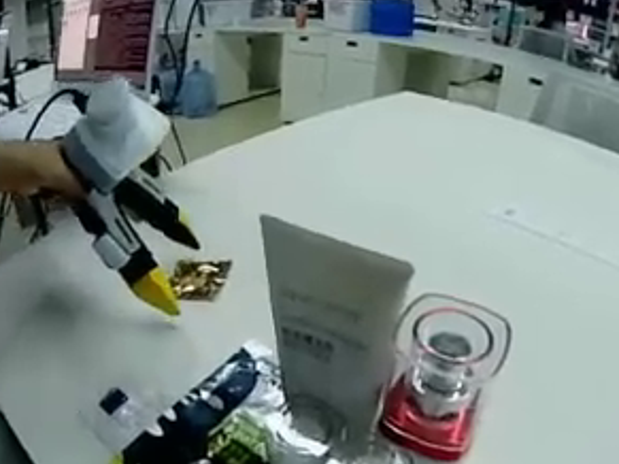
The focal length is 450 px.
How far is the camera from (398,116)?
968 millimetres

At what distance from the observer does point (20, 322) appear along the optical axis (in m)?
0.397

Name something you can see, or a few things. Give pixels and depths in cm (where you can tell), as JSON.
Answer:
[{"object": "white tube", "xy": [335, 320], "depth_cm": 15.8}, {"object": "monitor", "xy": [109, 13], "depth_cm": 59.5}, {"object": "dark packet", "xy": [207, 426], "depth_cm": 28.8}, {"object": "gold sachet", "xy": [207, 277], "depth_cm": 44.5}, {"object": "clear cap", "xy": [439, 405]}]

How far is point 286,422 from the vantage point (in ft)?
0.542

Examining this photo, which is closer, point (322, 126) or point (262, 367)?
point (262, 367)

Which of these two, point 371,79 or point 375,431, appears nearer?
point 375,431

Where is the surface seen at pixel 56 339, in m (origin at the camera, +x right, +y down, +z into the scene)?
(-0.248, 0.089, 0.374)

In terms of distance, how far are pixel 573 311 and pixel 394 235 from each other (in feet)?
0.718

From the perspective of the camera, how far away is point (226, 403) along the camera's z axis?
30.7 cm

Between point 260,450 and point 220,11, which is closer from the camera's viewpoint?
point 260,450

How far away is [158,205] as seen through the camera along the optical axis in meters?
0.423

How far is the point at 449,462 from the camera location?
14.6cm

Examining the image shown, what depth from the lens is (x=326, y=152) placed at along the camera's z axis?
2.468ft

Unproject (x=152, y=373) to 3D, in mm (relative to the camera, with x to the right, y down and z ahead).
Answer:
(-131, 109, 336)

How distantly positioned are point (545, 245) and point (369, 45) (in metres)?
2.405

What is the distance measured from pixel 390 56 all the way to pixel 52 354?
274.8cm

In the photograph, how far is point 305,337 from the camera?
16.9cm

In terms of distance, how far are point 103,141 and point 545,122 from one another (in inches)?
44.80
